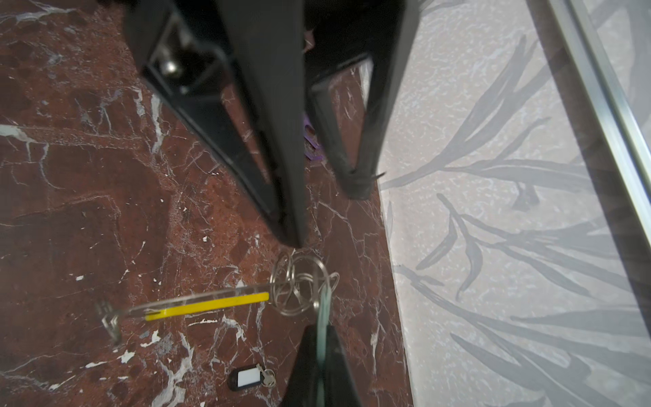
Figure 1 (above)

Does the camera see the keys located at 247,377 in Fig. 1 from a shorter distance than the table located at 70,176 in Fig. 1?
no
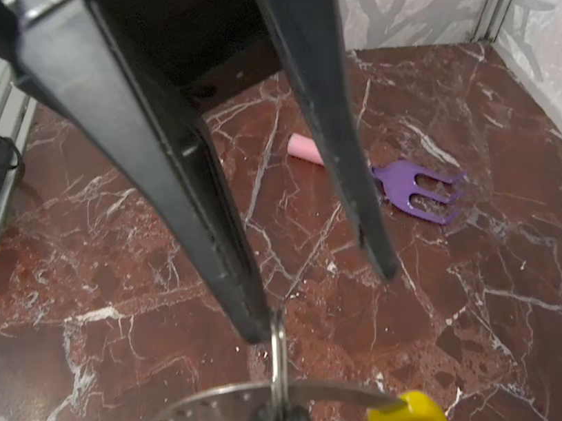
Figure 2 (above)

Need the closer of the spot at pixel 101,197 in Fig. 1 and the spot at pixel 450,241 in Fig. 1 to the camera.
the spot at pixel 101,197 in Fig. 1
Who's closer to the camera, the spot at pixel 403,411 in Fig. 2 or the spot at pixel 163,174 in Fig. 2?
the spot at pixel 163,174 in Fig. 2
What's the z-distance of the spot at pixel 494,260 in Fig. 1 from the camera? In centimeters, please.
~43.9 centimeters
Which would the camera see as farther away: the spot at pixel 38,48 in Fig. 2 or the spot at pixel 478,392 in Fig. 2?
the spot at pixel 478,392 in Fig. 2
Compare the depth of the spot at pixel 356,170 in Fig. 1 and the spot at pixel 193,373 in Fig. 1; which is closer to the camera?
the spot at pixel 356,170 in Fig. 1
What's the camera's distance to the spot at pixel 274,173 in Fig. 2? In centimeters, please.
~56.8 centimeters
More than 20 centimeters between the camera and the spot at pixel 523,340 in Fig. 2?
yes
